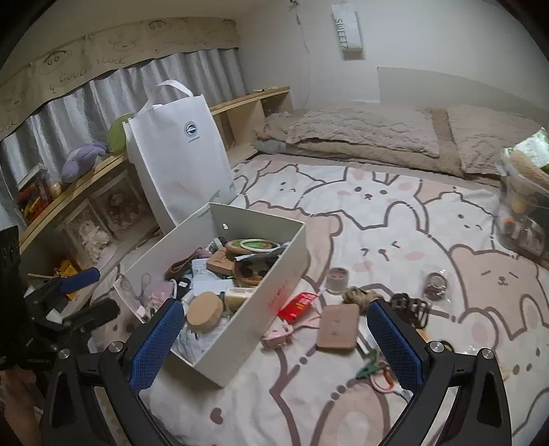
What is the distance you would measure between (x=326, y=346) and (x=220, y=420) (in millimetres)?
207

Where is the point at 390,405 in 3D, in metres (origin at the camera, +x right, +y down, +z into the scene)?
(0.164, 0.252, 0.189)

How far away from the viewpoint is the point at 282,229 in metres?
0.443

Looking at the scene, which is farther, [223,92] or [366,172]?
[223,92]

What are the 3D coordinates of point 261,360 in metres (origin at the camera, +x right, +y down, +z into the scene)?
(-0.022, 0.223, 0.303)

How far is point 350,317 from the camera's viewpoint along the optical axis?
30.3cm

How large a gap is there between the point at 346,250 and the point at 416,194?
321mm

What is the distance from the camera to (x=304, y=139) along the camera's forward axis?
0.903 metres

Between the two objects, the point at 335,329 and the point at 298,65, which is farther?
the point at 298,65

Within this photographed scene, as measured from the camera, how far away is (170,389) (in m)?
0.257

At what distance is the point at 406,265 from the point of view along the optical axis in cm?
38.7

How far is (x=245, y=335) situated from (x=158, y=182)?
41.3 cm

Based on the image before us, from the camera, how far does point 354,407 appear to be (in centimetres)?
20.4

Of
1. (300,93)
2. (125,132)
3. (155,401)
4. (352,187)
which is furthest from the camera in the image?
(300,93)

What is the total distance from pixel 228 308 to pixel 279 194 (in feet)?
1.497

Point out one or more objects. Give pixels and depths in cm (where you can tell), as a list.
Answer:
- flat brown case (339,331): 29.7 cm
- tube (298,305): 35.3 cm
- sheet (397,214): 51.8 cm
- white container (240,305)

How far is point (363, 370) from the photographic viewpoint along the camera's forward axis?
0.800 ft

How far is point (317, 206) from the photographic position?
627mm
